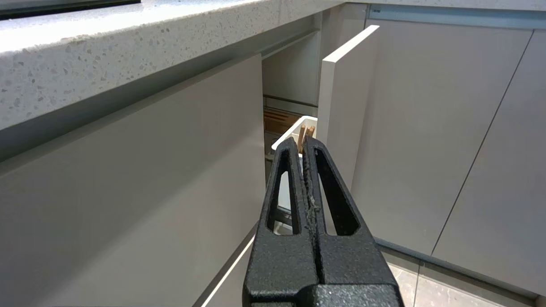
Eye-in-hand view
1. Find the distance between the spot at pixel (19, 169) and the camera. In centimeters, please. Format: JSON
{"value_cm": 20.2}
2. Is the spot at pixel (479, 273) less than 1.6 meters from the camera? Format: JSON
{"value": true}
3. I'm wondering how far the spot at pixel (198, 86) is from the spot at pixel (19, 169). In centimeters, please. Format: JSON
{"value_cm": 18.5}
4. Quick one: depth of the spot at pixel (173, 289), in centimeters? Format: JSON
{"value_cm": 40.2}
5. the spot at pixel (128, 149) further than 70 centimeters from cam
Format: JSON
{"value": false}
